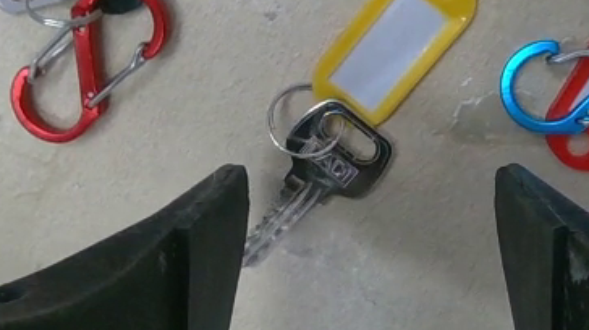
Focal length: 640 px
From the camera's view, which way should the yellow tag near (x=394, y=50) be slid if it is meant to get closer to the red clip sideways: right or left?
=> Left
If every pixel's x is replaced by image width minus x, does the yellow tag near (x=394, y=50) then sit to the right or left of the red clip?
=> Left
